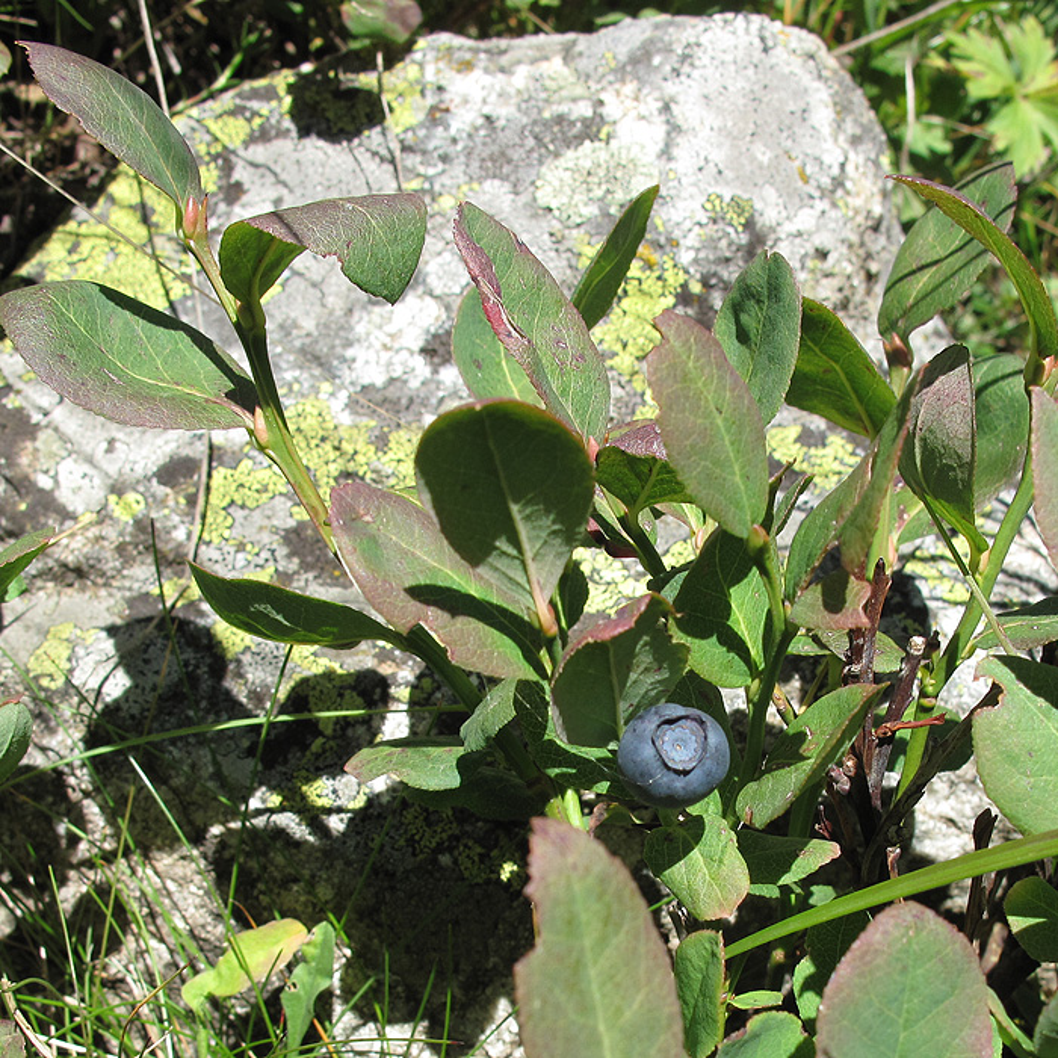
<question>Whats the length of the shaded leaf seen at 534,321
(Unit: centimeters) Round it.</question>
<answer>2cm</answer>
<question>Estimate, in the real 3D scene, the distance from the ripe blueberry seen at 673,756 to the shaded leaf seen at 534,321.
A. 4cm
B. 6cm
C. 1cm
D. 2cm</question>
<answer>A. 4cm</answer>
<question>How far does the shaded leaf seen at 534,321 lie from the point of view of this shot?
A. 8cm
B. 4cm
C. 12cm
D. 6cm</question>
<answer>C. 12cm</answer>
